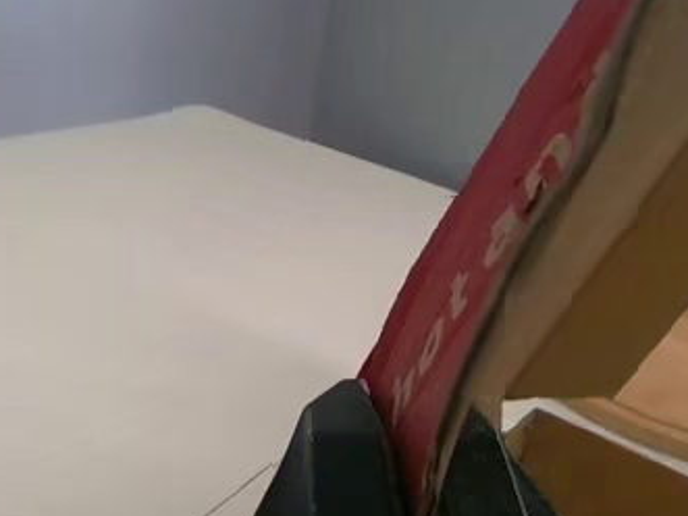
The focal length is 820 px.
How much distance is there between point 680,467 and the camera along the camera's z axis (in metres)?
0.399

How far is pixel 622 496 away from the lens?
0.305 meters

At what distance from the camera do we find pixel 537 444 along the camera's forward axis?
0.318 meters

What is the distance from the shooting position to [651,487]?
11.78 inches

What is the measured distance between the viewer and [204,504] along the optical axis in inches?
11.93

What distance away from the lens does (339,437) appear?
0.073 metres

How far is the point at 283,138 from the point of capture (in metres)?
0.860

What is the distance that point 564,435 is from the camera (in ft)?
1.026

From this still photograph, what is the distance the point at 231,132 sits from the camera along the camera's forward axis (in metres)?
0.839
